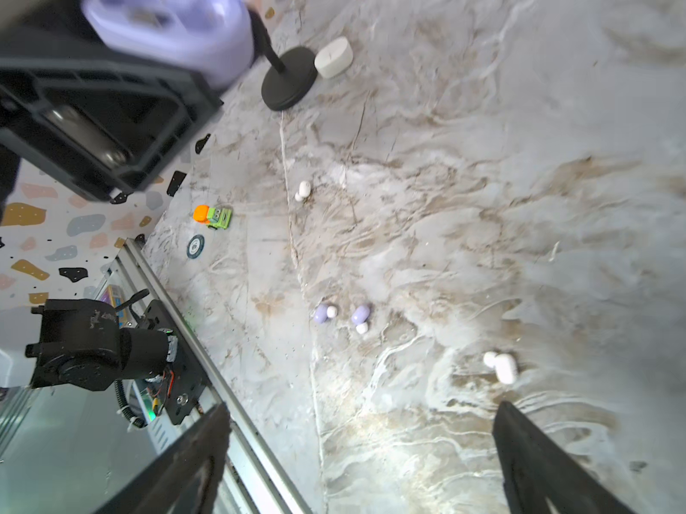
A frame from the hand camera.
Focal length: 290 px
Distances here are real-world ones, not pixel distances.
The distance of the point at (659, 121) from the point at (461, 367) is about 25 cm.
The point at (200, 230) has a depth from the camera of 52 cm.
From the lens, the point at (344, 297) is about 33 cm away.
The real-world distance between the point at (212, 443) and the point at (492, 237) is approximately 26 cm.
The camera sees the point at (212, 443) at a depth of 9 cm.
